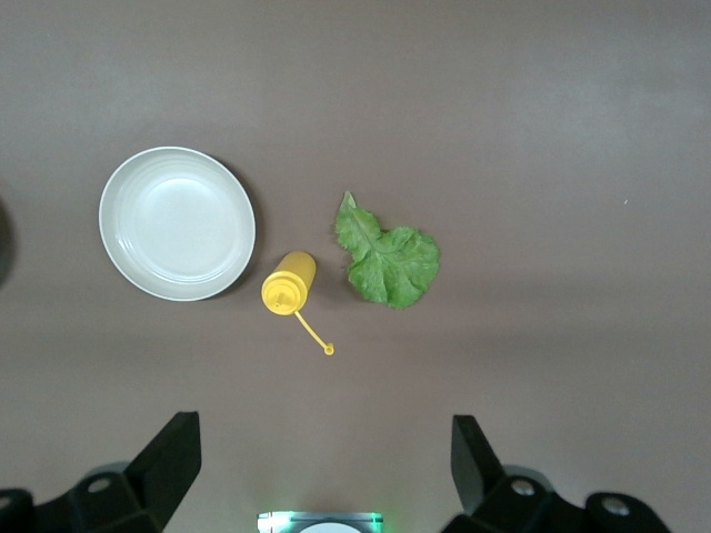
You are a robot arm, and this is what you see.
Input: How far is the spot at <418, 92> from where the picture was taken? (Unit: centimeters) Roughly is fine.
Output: approx. 54 centimeters
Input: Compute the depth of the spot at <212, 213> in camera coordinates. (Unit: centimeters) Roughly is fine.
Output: approx. 56 centimeters
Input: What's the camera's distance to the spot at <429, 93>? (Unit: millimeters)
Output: approx. 536 millimeters
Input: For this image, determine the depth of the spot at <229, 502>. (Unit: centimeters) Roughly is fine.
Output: approx. 66 centimeters
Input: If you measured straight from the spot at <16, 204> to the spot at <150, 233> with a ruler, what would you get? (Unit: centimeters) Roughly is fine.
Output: approx. 18 centimeters
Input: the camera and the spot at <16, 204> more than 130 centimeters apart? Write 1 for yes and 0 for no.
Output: 0
